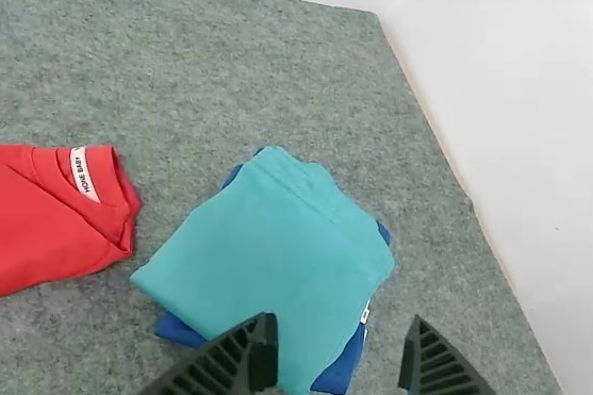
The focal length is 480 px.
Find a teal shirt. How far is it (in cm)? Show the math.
Position in the image: (268, 261)
Edge pixels: (202, 204), (354, 325)
Apparent size = sqrt((354 - 202)**2 + (325 - 204)**2) = 194 px
Physical size ~ 13.9 cm
Depth = focal length * physical size / apparent size = 480 * 13.9 / 194 = 34.4 cm
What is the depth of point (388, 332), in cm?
42.9
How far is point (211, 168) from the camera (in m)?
0.425
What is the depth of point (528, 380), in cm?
47.5
